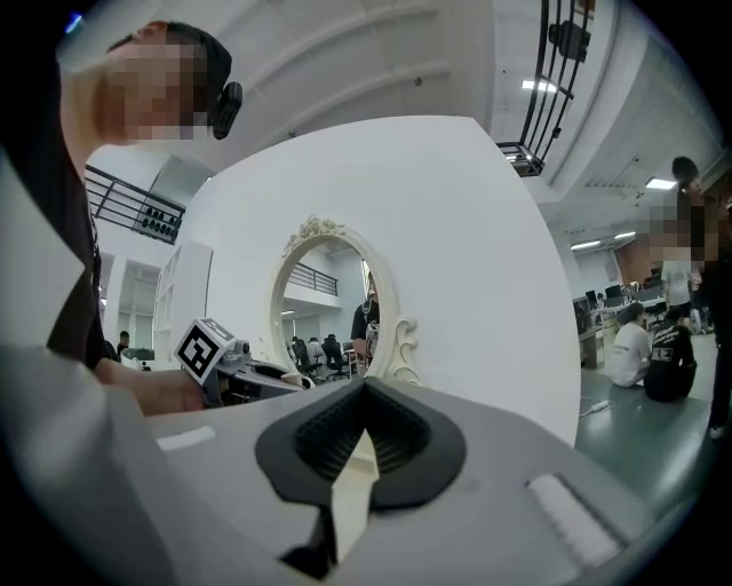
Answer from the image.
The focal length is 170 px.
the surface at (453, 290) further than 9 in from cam yes
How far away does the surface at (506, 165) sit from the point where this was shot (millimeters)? approx. 463 mm
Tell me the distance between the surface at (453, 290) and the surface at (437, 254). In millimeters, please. approx. 117 mm
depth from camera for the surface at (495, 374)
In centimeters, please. approx. 37.7 cm
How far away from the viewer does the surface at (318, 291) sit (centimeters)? approx. 64.9 cm
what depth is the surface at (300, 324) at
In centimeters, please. approx. 65.9 cm
